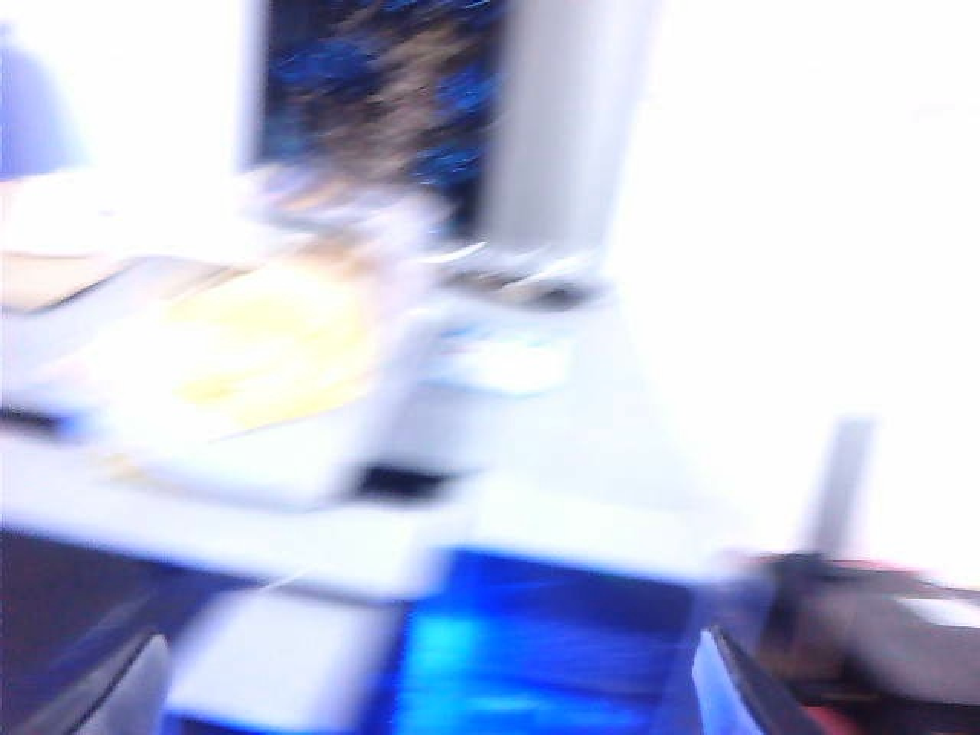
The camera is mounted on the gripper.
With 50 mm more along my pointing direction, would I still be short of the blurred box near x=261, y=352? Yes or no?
Yes

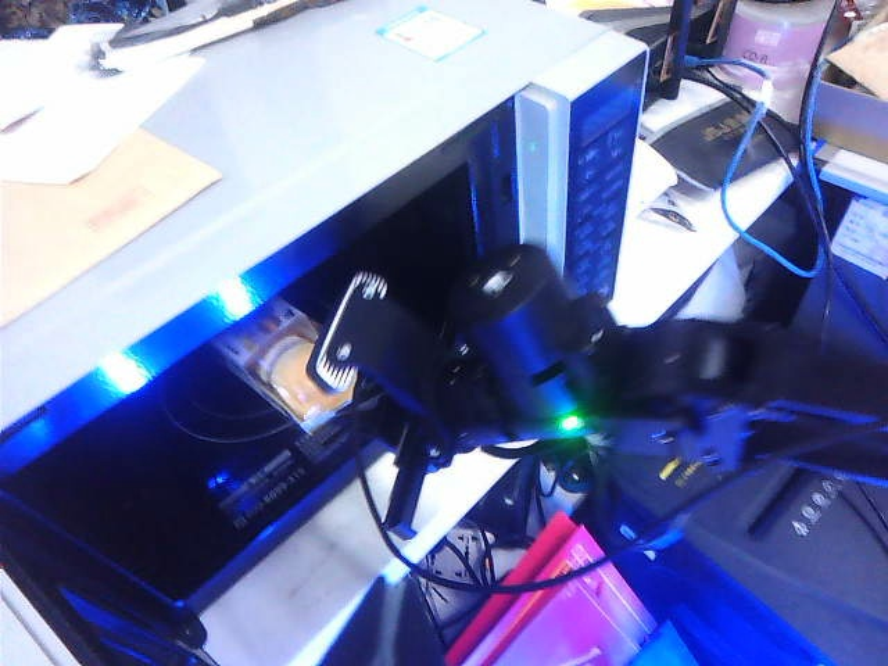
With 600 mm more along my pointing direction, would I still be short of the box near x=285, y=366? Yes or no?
No

